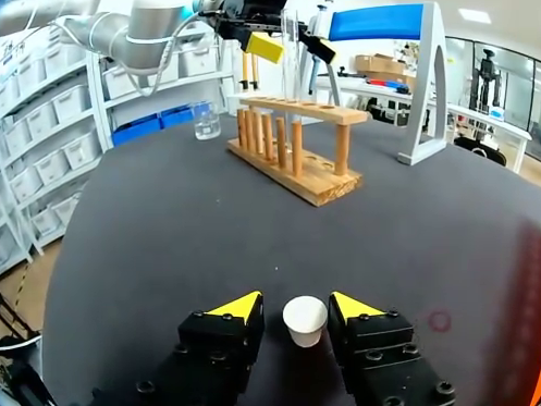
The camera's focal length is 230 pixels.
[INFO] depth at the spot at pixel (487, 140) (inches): 75.8
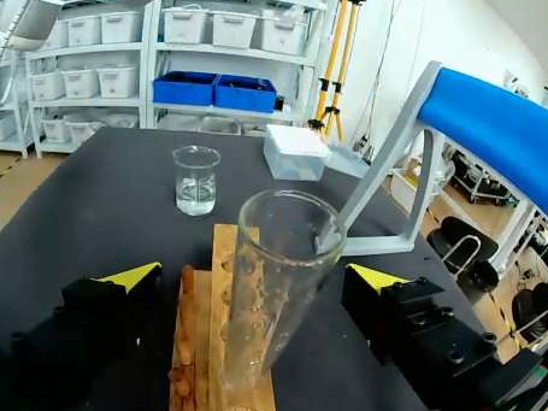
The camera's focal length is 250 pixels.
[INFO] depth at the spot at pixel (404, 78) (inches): 86.7
